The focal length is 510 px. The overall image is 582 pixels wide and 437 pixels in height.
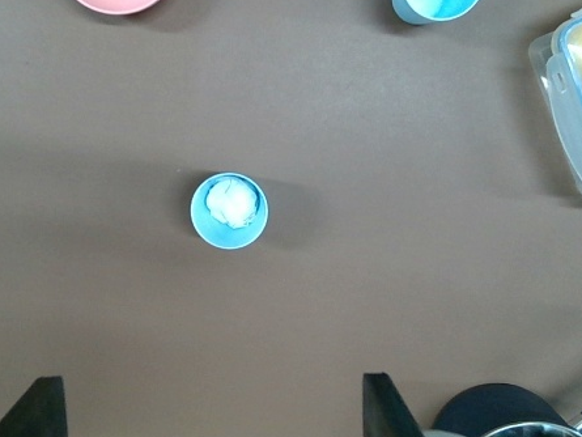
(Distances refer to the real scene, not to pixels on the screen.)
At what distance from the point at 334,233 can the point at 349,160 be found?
0.086 meters

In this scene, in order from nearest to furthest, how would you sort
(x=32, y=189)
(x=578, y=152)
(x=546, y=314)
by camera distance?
(x=578, y=152) < (x=32, y=189) < (x=546, y=314)

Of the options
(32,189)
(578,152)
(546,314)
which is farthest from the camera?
(546,314)

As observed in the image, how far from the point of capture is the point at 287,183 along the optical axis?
579mm

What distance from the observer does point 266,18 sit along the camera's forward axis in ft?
1.770

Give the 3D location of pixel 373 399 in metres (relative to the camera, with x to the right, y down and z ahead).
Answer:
(0.022, 0.048, 0.138)

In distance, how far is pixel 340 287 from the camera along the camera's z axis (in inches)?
23.85

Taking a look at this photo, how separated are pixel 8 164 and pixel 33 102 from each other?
7.9cm

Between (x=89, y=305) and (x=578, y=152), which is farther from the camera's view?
(x=89, y=305)

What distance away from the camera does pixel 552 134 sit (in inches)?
22.72

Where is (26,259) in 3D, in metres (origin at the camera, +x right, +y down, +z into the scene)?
(-0.318, 0.050, 0.586)

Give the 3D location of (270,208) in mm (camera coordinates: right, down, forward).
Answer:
(-25, -12, 584)

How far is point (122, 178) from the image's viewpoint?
570 millimetres

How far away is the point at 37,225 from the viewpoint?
57.8 centimetres

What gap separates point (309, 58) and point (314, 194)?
5.95 inches

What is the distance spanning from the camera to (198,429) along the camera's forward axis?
0.639m

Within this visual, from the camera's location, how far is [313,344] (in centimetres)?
62.0

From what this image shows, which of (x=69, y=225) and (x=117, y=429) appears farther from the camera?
(x=117, y=429)

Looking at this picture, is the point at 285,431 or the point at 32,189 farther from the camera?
the point at 285,431

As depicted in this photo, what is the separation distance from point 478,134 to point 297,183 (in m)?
0.207

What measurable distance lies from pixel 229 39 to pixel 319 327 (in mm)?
349

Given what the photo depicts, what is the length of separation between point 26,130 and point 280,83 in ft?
0.971

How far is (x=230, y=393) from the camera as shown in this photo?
0.630m
